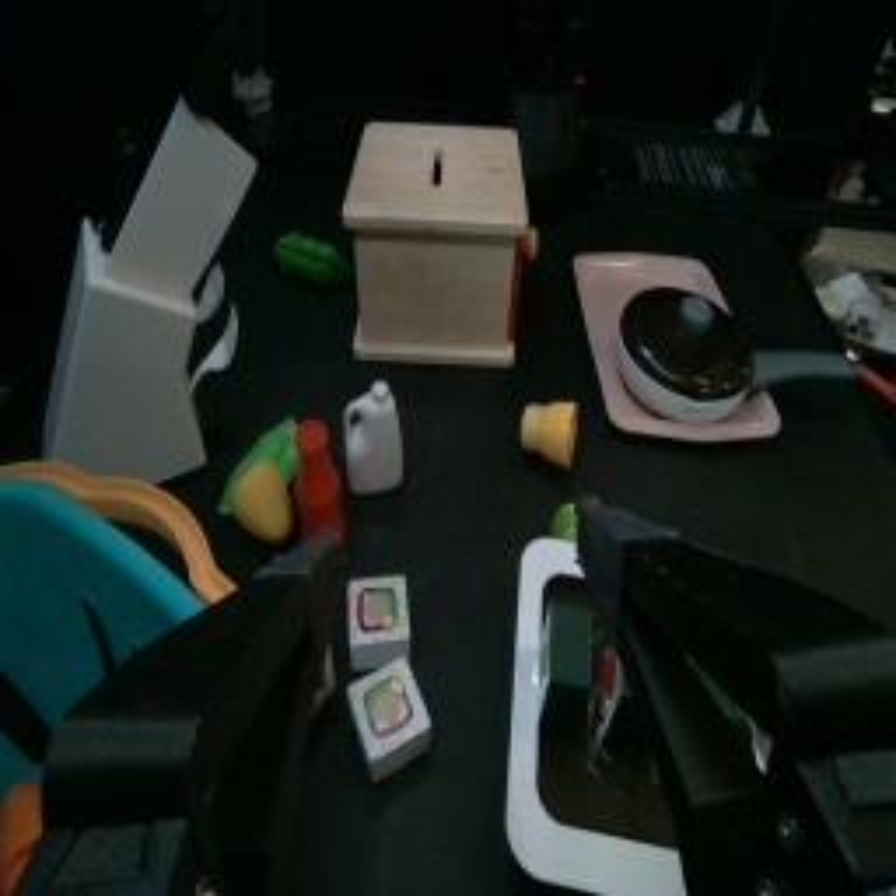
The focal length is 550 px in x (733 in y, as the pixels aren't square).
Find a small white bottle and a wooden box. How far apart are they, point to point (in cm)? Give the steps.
Small white bottle: pixel (369, 439), depth ≈ 37.8 cm
Wooden box: pixel (439, 243), depth ≈ 43.6 cm
Offset across the image ≈ 12.7 cm
Depth offset = 43.6 − 37.8 = 5.8 cm
Straight-line distance = √(offset across the image² + depth offset²) = √(12.7² + 5.8²) = 14.0 cm
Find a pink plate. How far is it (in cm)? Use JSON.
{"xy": [603, 306], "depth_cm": 55.2}
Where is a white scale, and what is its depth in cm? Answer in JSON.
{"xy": [579, 719], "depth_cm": 26.9}
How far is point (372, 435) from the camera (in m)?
0.378
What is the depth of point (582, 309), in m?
0.539
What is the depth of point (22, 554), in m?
0.246
